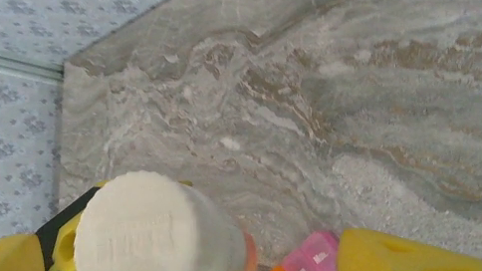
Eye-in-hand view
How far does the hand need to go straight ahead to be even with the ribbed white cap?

About 1.2 cm.

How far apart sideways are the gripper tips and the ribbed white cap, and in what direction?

Left by 0.9 cm.

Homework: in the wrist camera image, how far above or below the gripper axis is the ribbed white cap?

Down by 1.2 cm.

